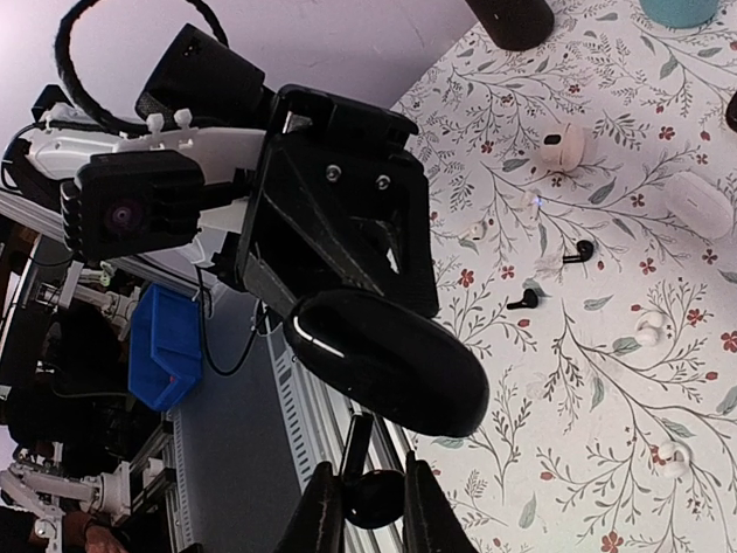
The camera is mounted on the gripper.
[request] how much further is the point at (602, 284) than the point at (194, 167) from the cam
I need it in centimeters. Roughly is fine.
[reply] 16 cm
[request] how much further is the point at (130, 531) than the point at (375, 194) from the cam
I need it in centimeters. Roughly is fine.
[reply] 62 cm
[request] how much further is the point at (641, 41) than the point at (649, 354) from the cam
I need it in centimeters. Roughly is fine.
[reply] 8 cm
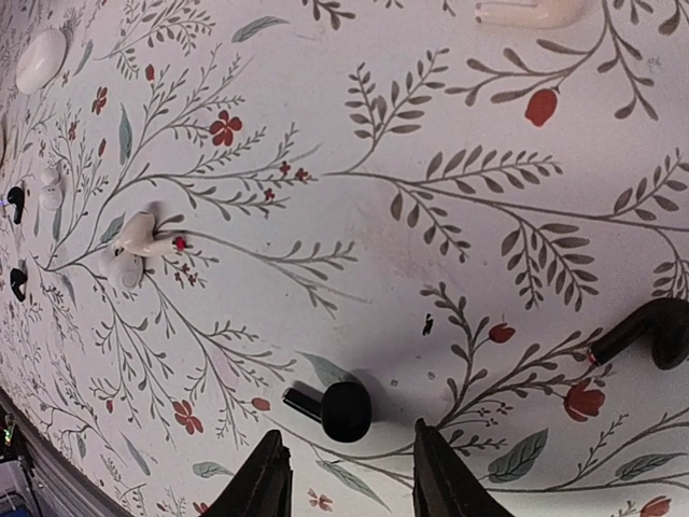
[request] how much further is the point at (334, 161) than the point at (582, 124) from the cam
I need it in centimeters. Roughly is fine.
[reply] 3 cm
[request] how much further is the point at (197, 341) than the point at (444, 69) from the cam
I need it in centimeters. Roughly is fine.
[reply] 5 cm
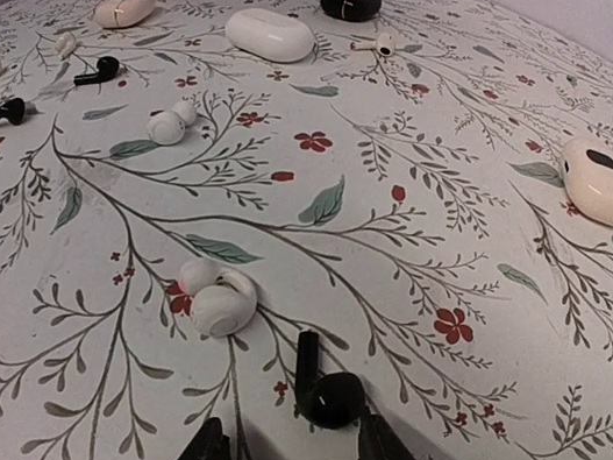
[request] how much further is the point at (528, 22) than the point at (318, 20) from the cam
I need it in centimeters. Roughly is fine.
[reply] 9 cm
[request] how much further is the point at (532, 214) than the point at (141, 394) from the cam
I need it in centimeters. Roughly is fine.
[reply] 6 cm
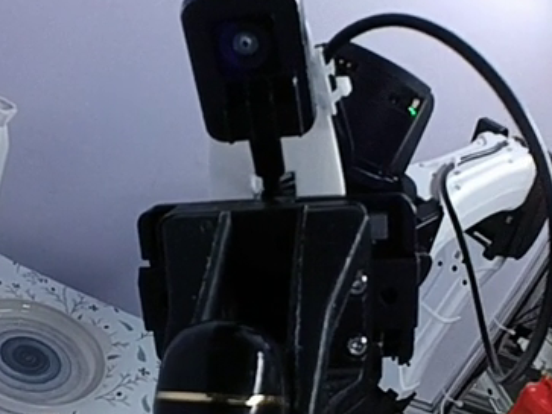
[request] how much further is the point at (108, 32) than the point at (309, 384) from the cam
I need it in centimeters. Roughly is fine.
[reply] 54 cm
